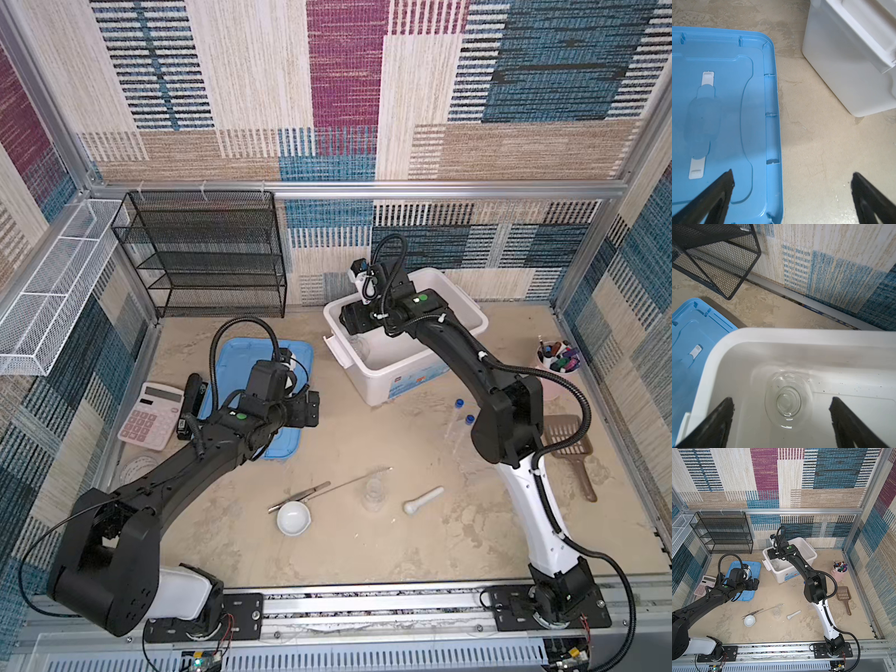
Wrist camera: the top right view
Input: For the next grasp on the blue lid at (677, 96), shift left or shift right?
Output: left
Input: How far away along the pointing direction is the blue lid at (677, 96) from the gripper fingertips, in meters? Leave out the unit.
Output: 0.137
